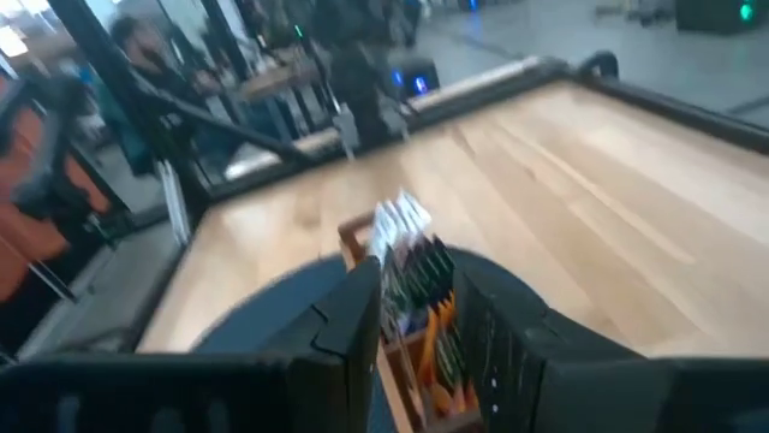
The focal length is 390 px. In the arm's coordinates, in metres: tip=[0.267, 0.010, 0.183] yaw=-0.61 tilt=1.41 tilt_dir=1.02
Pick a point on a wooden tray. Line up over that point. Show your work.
Wooden tray: at (399, 355)
Going straight down, the gripper lands: below the image
Error right in the image ≈ -0.049 m
Error up in the image ≈ 0.105 m
Image right, in the arm's axes = (cos(yaw), sin(yaw)) = (cos(-0.61), sin(-0.61)) = (0.820, -0.573)
Image up, in the arm's axes = (-sin(yaw), cos(yaw)) = (0.573, 0.820)
Move = error right * image right + error up * image up = -0.049 * (0.820, -0.573) + 0.105 * (0.573, 0.820) = (0.020, 0.114) m
Goal = tip + move = (0.267, 0.010) + (0.020, 0.114) = (0.287, 0.124) m
Length of the move = sqrt(0.020^2 + 0.114^2) = 0.116 m
Lined up to begin with (within 0.02 m)? 0.116 >= 0.02, so no
